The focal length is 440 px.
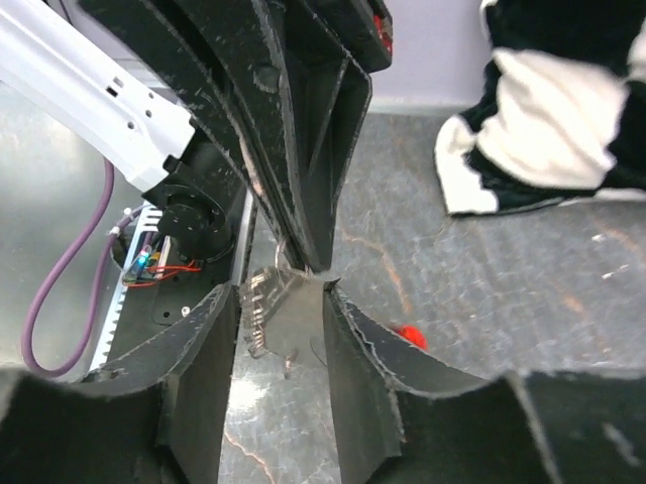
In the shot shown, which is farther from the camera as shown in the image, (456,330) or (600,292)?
(600,292)

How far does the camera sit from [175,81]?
0.434 ft

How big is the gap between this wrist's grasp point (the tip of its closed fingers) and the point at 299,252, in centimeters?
2.4

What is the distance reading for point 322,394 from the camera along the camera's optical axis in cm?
39.4

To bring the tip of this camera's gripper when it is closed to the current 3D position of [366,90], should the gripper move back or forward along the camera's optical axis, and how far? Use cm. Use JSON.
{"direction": "forward", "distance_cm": 2.6}

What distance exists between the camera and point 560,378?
3.5cm

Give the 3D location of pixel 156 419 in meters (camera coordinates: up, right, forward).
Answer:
(-0.023, -0.022, 0.055)

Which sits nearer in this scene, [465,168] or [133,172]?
[133,172]

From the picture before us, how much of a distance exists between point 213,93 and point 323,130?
0.043m

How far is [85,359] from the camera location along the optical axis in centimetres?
39.2

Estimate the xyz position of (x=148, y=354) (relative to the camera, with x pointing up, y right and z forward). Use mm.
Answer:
(-22, -35, 84)

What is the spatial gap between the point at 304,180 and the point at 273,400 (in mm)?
285

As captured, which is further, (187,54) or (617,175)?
(617,175)

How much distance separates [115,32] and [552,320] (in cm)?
45.8

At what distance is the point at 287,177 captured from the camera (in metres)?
0.148

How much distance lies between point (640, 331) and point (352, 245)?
0.289m

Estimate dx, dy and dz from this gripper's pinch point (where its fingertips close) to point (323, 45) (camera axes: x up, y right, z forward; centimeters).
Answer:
(8.4, 1.6, 0.0)

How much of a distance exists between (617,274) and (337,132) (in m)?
0.436

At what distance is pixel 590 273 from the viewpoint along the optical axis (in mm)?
482

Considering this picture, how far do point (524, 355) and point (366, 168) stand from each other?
0.869ft

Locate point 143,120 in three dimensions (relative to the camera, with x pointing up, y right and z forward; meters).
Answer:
(0.093, -0.137, 0.321)

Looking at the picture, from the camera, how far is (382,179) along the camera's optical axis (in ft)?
1.753

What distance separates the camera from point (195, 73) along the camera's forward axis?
12.9 centimetres

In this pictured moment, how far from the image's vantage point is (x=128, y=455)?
53mm

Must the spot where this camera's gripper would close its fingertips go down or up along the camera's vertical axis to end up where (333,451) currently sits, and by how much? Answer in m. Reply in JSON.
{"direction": "down", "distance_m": 0.160}

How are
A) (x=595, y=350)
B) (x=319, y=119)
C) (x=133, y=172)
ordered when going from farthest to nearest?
(x=595, y=350)
(x=133, y=172)
(x=319, y=119)

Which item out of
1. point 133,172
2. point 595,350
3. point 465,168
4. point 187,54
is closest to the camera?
point 187,54
